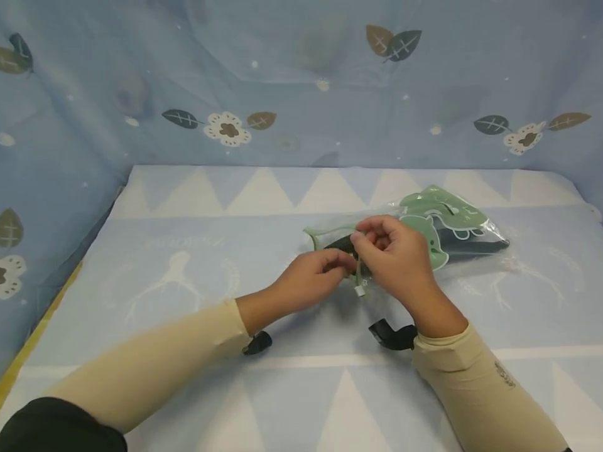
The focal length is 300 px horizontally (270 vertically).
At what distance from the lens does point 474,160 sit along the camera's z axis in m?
0.644

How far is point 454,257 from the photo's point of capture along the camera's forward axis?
519 mm

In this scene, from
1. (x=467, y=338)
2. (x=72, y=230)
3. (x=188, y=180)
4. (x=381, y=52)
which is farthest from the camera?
(x=188, y=180)

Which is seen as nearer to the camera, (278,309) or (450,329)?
(450,329)

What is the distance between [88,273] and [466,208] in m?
0.699

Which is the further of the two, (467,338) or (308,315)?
(308,315)

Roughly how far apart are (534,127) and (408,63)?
304 mm

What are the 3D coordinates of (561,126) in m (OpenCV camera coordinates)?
(0.542, -0.230, 0.580)

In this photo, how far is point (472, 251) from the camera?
0.520 metres

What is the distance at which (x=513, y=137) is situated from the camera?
587mm

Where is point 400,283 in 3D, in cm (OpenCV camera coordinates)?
(11.2, 7.2, 32.5)

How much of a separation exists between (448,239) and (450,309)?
9.37 inches

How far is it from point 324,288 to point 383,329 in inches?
3.85

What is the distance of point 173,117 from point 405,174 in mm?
516

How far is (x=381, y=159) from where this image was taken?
671mm

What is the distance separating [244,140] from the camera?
0.663 metres

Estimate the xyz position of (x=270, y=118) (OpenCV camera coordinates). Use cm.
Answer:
(-6.1, -24.5, 61.4)

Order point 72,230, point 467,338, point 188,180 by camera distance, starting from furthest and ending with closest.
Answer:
point 188,180, point 72,230, point 467,338

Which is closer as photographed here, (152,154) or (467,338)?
(467,338)

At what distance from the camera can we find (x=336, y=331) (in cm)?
45.9

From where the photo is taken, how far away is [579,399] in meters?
0.381

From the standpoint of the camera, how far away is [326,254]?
15.70 inches

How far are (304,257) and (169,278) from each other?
0.276 meters
